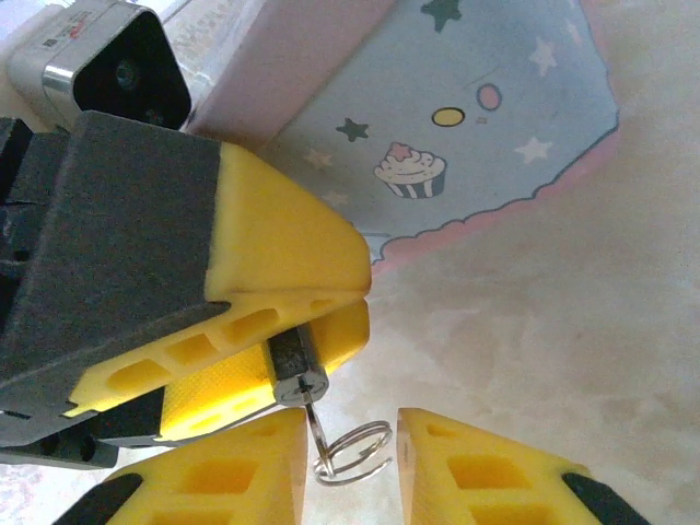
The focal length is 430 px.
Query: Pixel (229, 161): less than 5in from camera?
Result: Yes
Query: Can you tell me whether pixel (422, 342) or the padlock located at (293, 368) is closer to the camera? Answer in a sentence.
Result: The padlock located at (293, 368) is nearer the lens.
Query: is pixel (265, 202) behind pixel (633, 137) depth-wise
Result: No
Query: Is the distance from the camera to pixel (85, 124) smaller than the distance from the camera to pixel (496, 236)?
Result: Yes
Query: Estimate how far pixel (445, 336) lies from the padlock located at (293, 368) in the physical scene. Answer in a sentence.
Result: They're about 3.2in apart.
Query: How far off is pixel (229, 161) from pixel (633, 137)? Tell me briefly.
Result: ~5.2in
